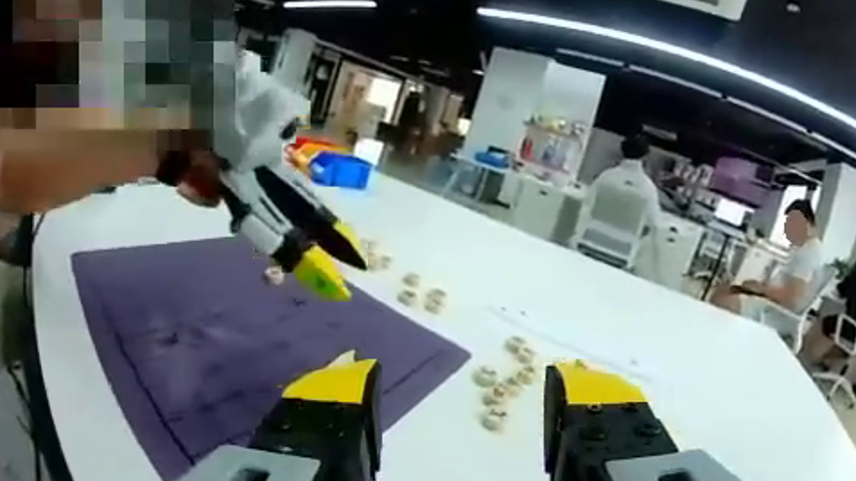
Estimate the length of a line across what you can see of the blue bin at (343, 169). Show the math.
True size ≈ 18.6 cm
Edges: (307, 165), (370, 174)
Size in the image = √((370 - 307)² + (174 - 165)²) = 64 px
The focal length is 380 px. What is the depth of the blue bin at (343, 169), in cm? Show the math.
Distance from the camera = focal length × true size / size in the image = 380 × 18.6 / 64 = 110.4 cm
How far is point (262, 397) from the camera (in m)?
0.252
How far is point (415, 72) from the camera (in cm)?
507.0
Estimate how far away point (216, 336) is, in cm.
29.6
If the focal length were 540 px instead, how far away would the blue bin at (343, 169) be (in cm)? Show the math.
Distance from the camera = focal length × true size / size in the image = 540 × 18.6 / 64 = 156.9 cm
